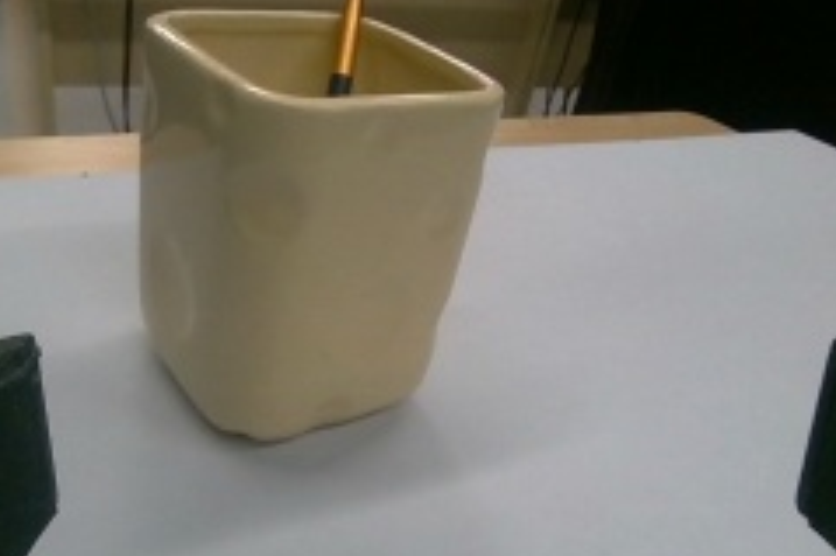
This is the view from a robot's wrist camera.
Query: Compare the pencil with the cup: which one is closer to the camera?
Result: the cup
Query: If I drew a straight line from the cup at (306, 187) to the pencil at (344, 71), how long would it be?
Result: around 8.2 centimetres
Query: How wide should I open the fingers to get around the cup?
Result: around 9.9 centimetres
